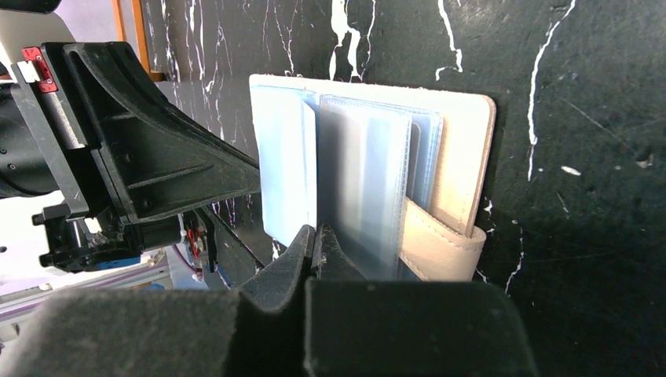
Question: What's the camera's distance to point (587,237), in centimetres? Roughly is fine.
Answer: 9

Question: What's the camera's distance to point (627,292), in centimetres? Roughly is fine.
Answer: 8

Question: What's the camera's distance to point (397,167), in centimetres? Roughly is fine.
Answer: 12

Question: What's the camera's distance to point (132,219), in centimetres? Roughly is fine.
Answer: 20

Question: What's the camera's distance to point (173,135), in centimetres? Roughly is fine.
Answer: 19

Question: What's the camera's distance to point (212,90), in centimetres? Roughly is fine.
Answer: 30

